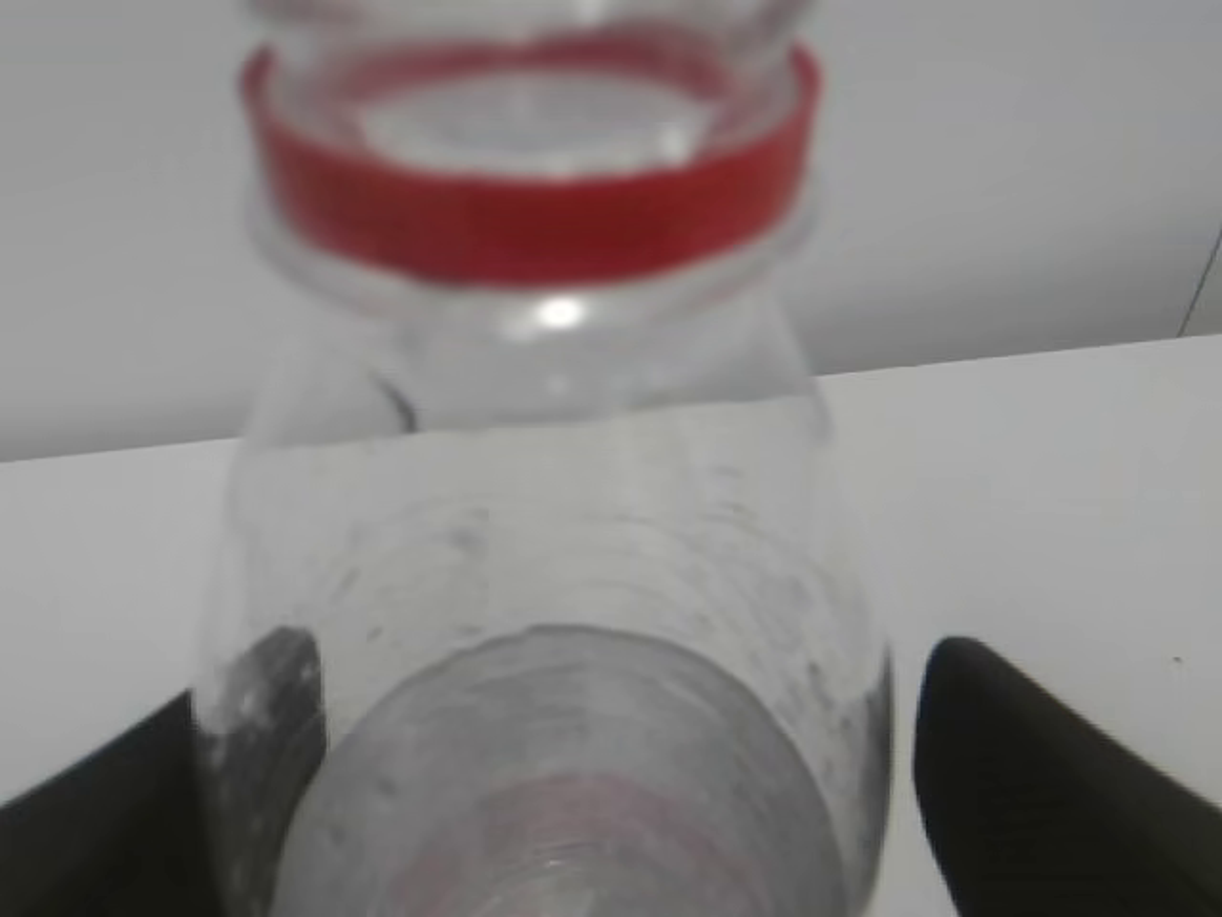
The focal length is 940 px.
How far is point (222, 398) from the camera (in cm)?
38.0
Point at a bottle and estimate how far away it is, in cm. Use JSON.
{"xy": [493, 514], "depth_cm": 32.1}
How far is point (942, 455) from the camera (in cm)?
36.3
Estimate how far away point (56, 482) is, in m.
0.341
